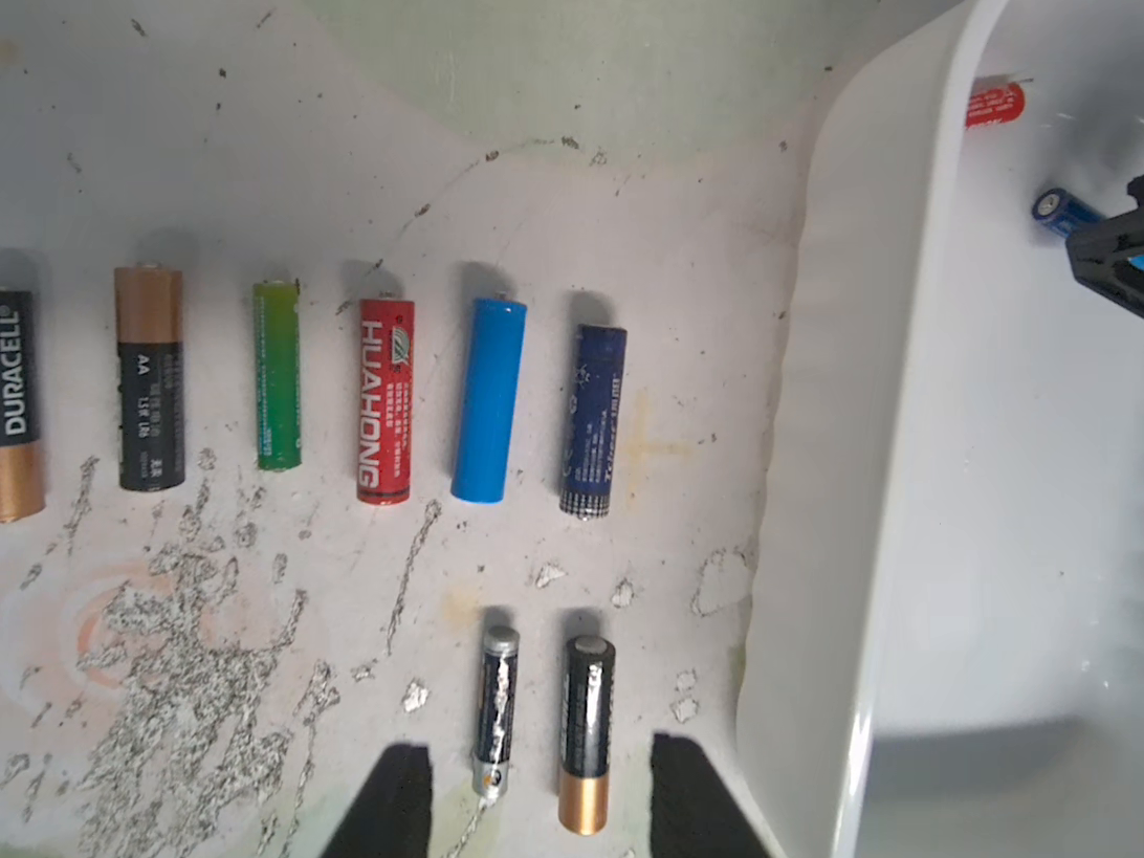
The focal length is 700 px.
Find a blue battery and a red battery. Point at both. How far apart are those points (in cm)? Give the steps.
Blue battery: at (495, 317), depth ≈ 17.5 cm
Red battery: at (383, 313), depth ≈ 16.8 cm
Gap across the image ≈ 2.6 cm
Depth gap = 17.5 - 16.8 = 0.7 cm
Total distance = √(gap across the image² + depth gap²) = √(2.6² + 0.7²) = 2.7 cm
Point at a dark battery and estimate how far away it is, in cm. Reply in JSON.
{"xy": [146, 287], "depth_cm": 15.8}
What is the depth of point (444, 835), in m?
0.198
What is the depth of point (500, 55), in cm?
18.0
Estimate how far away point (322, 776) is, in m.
0.189
